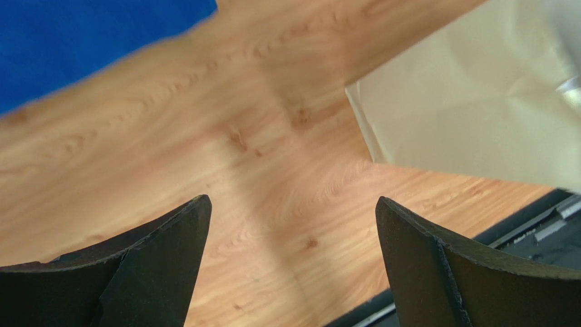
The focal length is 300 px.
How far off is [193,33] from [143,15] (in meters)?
0.12

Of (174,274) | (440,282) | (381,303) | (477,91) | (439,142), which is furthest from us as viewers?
(381,303)

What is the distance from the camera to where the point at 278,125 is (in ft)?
1.27

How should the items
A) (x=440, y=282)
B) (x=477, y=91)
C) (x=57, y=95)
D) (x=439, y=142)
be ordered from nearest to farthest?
1. (x=440, y=282)
2. (x=477, y=91)
3. (x=439, y=142)
4. (x=57, y=95)

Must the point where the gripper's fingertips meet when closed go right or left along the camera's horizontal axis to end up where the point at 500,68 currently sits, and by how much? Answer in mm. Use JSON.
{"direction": "right", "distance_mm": 125}

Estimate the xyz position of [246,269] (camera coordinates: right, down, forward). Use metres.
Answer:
(-0.065, 0.139, 0.395)

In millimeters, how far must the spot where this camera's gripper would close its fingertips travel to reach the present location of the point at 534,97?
152

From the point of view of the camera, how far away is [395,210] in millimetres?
121

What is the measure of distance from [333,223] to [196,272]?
296 millimetres

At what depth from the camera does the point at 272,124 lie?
0.39 m

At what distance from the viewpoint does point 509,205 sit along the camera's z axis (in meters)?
0.44

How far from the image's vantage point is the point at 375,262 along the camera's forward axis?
42.0 centimetres

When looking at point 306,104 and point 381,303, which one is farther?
point 381,303

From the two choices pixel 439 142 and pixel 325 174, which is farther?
pixel 325 174

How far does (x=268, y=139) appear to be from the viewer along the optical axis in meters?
0.39

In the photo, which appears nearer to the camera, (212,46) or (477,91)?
(477,91)

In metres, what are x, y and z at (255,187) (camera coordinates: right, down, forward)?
(-0.051, 0.028, 0.389)

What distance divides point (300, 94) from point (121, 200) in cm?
26.4

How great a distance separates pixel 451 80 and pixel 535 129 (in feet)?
0.20

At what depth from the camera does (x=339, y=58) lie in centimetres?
39.2

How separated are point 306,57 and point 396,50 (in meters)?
0.13

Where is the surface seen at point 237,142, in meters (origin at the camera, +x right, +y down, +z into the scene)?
(-0.074, -0.031, 0.381)

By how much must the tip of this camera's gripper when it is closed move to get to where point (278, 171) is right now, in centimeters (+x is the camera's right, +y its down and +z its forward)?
(-2.1, -1.1, 24.2)

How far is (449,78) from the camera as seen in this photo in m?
0.21

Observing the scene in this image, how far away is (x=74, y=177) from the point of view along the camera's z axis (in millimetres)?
357

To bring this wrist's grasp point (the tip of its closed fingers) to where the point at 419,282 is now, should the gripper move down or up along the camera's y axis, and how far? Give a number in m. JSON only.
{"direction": "down", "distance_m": 0.020}

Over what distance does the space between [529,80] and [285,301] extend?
1.204 feet
